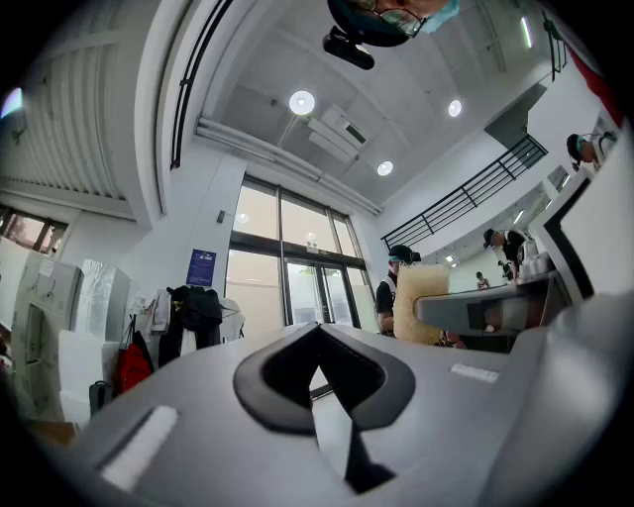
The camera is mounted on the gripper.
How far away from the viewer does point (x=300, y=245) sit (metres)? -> Relative to the camera, point (x=300, y=245) sits at a depth of 3.10 metres.
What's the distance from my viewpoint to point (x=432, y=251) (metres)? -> From where the picture was taken, point (x=432, y=251) is about 3.83 metres away.
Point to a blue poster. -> (x=200, y=268)
